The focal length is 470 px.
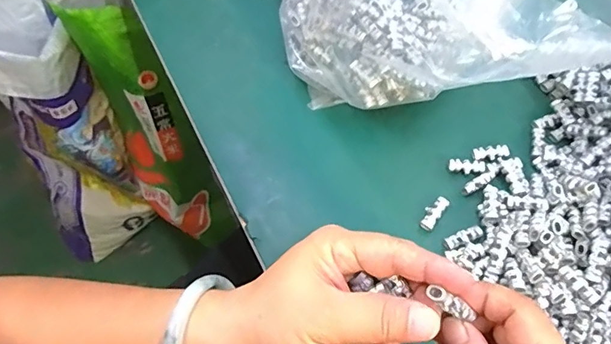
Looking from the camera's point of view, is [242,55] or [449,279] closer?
[449,279]

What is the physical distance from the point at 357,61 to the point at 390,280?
0.701 feet

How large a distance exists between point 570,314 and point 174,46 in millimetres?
424

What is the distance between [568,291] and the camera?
314mm

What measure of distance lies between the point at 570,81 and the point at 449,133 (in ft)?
0.384

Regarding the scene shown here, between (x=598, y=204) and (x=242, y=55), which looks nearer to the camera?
(x=598, y=204)

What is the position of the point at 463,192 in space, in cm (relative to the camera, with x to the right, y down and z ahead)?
(12.9, 1.6, 37.6)

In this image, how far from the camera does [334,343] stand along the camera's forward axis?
0.224 meters

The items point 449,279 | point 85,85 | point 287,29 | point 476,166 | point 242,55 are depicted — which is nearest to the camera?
point 449,279

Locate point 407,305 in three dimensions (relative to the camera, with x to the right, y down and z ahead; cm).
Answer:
(4.9, 6.3, 22.2)

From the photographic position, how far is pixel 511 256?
33.3 cm

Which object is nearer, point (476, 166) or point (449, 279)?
point (449, 279)

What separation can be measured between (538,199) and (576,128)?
8.2cm

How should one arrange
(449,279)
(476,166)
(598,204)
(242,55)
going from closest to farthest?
1. (449,279)
2. (598,204)
3. (476,166)
4. (242,55)

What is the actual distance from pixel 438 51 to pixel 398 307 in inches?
10.06

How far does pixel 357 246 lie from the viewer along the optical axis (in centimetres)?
23.7

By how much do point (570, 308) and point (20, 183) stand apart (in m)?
1.288

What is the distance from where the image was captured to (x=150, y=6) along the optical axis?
0.531 metres

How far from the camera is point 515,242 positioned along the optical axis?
1.093ft

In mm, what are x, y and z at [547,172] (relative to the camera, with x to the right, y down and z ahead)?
(201, 0, 377)

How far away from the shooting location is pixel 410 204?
1.251ft

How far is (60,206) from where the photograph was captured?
41.88 inches

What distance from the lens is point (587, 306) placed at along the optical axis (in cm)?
30.7
